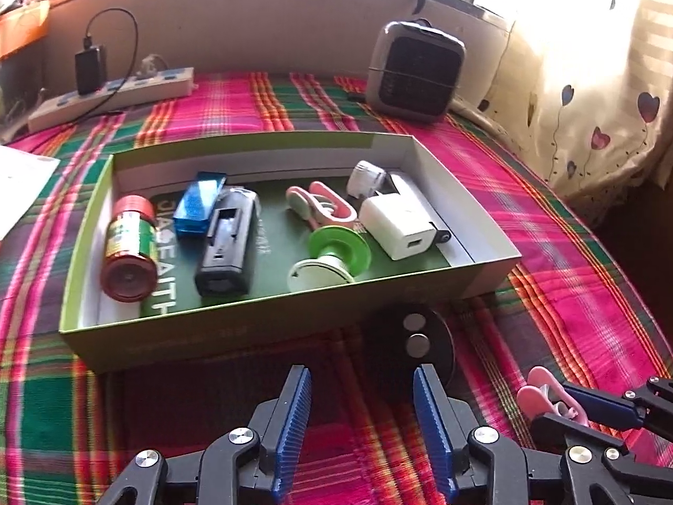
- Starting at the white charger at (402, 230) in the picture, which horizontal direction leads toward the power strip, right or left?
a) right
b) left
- b) left
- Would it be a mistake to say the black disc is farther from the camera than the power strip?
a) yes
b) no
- a) yes
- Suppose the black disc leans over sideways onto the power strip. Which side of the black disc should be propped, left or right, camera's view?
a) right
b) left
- b) left
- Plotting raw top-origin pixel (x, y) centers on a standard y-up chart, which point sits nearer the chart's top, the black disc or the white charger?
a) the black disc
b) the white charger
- a) the black disc
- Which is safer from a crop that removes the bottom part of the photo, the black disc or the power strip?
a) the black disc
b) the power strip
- b) the power strip
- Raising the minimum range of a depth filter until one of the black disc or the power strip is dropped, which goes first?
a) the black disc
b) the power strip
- a) the black disc
